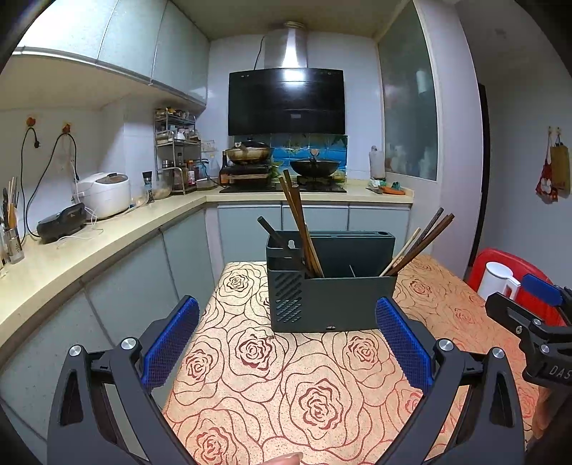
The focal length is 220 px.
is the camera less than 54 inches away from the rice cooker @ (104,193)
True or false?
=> True
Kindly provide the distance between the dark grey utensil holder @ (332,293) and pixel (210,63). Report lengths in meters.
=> ~1.990 meters
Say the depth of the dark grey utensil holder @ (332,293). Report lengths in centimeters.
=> Approximately 33.0 centimeters.
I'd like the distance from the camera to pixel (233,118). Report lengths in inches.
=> I'd estimate 55.8 inches.
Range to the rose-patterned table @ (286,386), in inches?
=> That's 10.1 inches.
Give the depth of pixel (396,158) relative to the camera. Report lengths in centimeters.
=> Roughly 132.6 centimeters from the viewpoint.
